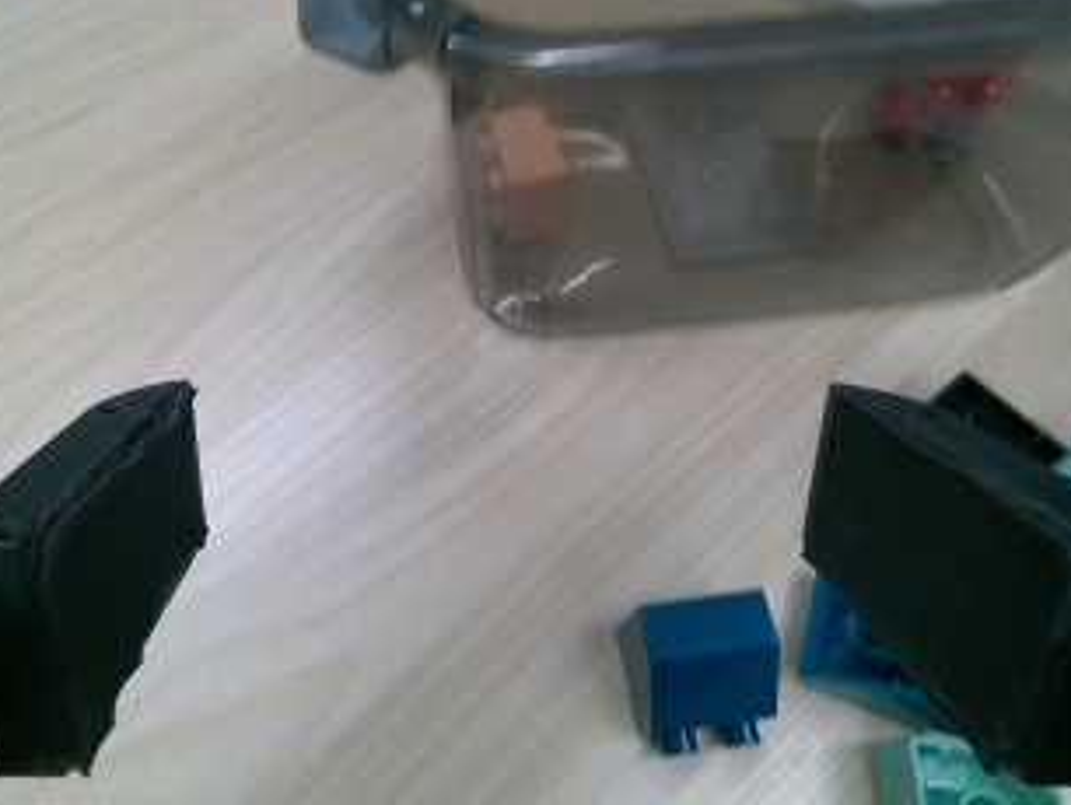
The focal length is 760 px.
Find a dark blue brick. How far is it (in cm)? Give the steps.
Pixel: (701, 663)
Edges: (691, 600), (711, 728)
Size in pixels = sqrt((711 - 691)**2 + (728 - 600)**2) = 130 px
Actual size ~ 3.2 cm
Depth = focal length * actual size / size in pixels = 760 * 3.2 / 130 = 18.7 cm
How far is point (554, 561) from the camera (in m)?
0.222
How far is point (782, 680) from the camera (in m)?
0.205
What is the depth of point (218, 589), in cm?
22.2
